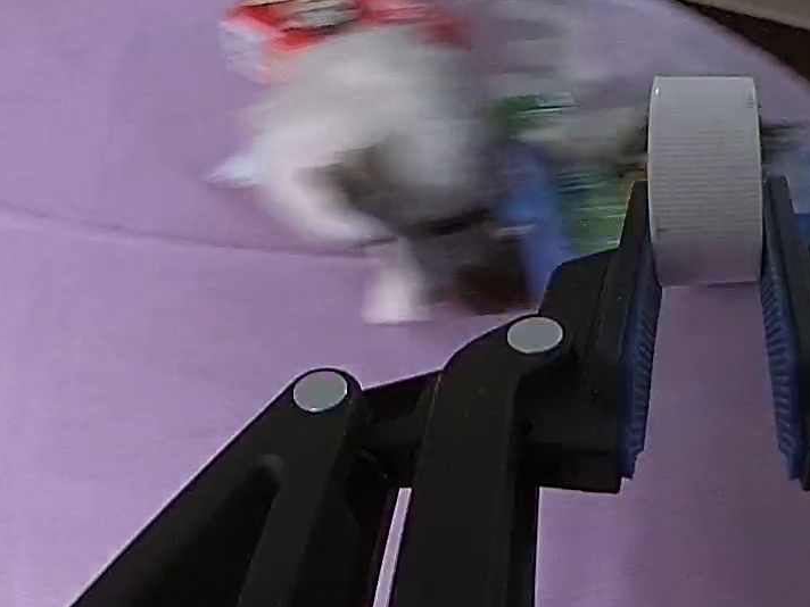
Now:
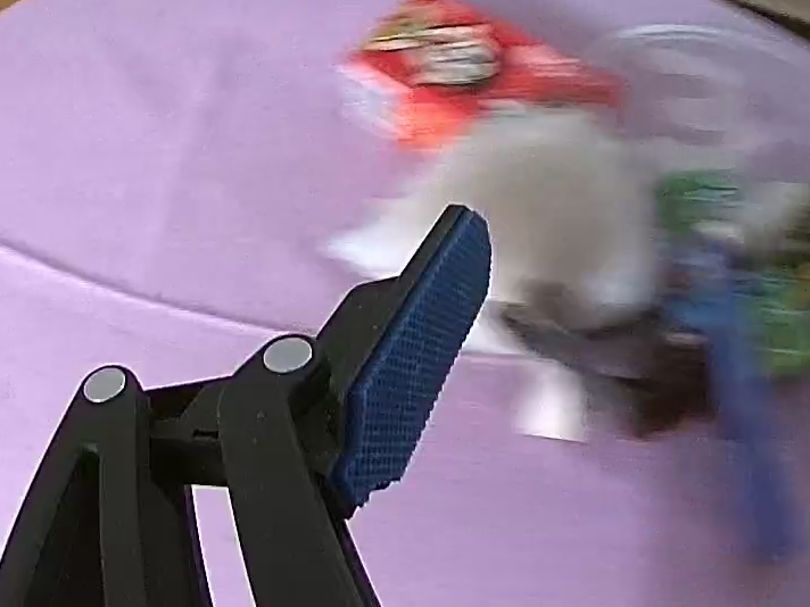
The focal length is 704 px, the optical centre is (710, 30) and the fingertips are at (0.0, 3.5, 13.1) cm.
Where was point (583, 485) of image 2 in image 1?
[418, 358]
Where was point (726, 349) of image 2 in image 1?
[543, 240]
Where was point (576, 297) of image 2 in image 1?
[406, 197]
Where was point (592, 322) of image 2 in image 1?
[423, 220]
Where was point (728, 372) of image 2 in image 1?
[545, 259]
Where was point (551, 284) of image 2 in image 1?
[384, 186]
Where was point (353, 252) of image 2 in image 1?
[239, 175]
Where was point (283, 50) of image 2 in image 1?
[183, 18]
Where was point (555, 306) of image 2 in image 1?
[389, 205]
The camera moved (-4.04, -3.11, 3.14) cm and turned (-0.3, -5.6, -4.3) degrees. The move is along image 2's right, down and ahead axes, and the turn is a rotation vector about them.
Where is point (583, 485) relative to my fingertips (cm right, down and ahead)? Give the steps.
Same point in image 1: (418, 358)
Lens distortion: too large to triangulate
Depth ≈ 16.6 cm
Right of the camera ≈ -3.6 cm
Down from the camera ≈ 12.9 cm
Offset = (right, down, depth) - fingertips = (-3.6, 12.9, 16.6) - (0.0, 3.5, 13.1) = (-3.6, 9.4, 3.5) cm
Is that point where the fingertips would close? no
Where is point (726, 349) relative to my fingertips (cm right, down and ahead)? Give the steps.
Same point in image 1: (543, 240)
Lens distortion: too large to triangulate
Depth ≈ 17.7 cm
Right of the camera ≈ 0.4 cm
Down from the camera ≈ 8.7 cm
Offset = (right, down, depth) - fingertips = (0.4, 8.7, 17.7) - (0.0, 3.5, 13.1) = (0.4, 5.2, 4.6) cm
Is that point where the fingertips would close? no
